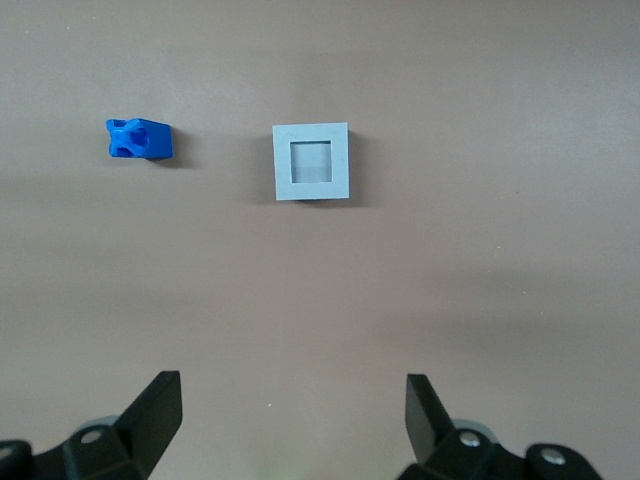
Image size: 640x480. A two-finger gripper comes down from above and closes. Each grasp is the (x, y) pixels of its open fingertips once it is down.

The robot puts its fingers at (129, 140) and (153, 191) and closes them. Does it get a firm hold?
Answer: No

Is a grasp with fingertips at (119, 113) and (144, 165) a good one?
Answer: Yes

